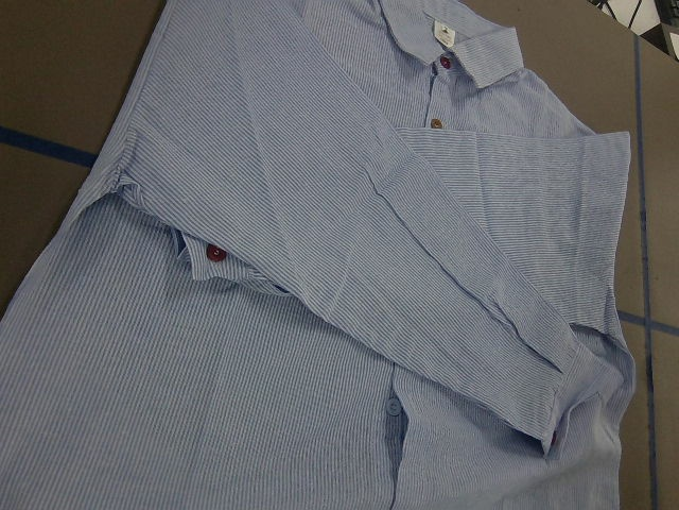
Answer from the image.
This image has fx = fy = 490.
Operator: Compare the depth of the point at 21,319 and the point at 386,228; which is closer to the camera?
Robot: point at 21,319
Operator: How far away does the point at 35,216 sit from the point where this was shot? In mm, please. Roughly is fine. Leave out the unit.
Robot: 296
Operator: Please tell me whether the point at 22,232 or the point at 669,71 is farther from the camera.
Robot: point at 669,71
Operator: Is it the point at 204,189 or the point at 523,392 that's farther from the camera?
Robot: point at 523,392
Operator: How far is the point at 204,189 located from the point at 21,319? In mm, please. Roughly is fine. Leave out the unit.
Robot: 134
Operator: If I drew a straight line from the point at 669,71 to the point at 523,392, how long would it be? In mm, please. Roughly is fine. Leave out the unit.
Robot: 556
